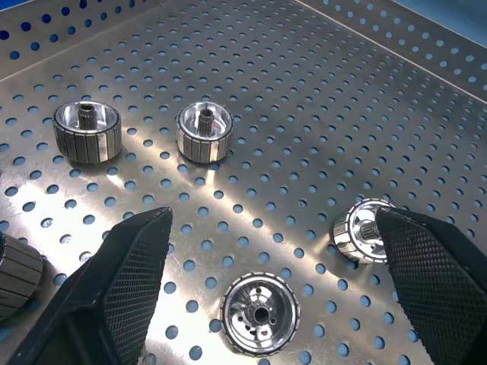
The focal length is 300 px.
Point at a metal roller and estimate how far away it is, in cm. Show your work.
Pixel: (87, 125)
Opposite edges: (86, 101), (88, 162)
Apparent size = √((88 - 86)² + (162 - 101)²) = 61 px
True size ≈ 3.7 cm
Distance = focal length × true size / apparent size = 300 × 3.7 / 61 = 18.2 cm
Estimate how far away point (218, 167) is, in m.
0.214
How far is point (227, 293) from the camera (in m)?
0.148
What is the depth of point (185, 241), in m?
0.181
